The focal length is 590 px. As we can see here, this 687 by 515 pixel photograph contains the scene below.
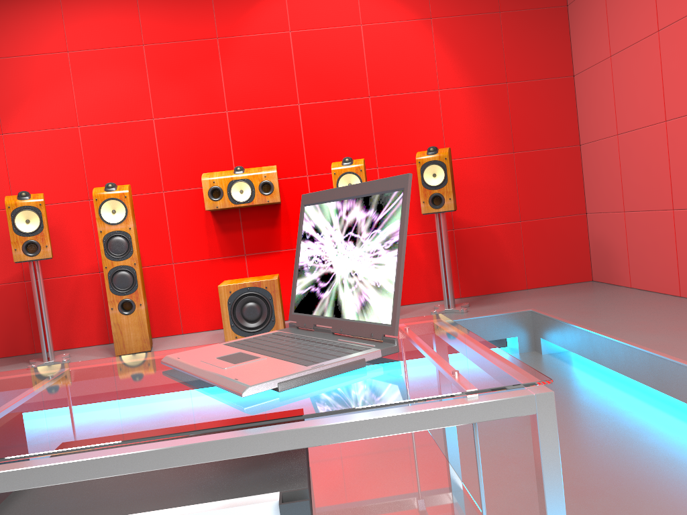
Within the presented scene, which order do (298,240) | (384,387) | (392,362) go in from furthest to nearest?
(298,240), (392,362), (384,387)

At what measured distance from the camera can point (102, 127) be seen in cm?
404

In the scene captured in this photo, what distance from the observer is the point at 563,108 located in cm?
431

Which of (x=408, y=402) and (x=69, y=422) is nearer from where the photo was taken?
(x=408, y=402)

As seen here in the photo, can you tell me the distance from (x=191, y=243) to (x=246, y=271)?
0.43 meters

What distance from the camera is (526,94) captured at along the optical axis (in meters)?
4.28

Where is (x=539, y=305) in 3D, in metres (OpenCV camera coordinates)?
(1.21, 0.30, 3.67)

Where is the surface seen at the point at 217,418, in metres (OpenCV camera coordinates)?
(-0.15, 0.20, 0.73)

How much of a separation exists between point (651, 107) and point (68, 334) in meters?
3.99

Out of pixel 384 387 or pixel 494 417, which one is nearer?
pixel 494 417

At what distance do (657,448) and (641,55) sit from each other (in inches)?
95.5

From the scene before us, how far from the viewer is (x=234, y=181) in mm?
3911

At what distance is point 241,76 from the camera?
4104 mm

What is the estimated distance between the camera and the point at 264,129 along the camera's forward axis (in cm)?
414

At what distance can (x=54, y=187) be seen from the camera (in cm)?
404

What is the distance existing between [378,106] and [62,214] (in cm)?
229

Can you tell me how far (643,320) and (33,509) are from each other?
2.84 m

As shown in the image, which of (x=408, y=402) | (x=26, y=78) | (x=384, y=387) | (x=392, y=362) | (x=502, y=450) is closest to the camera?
(x=408, y=402)

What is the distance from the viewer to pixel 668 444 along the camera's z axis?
6.85ft

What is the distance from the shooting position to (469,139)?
14.0 ft

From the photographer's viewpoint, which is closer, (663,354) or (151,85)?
(663,354)

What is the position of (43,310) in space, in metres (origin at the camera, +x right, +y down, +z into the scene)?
(-1.81, 0.32, 3.59)

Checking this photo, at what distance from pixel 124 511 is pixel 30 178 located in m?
3.83
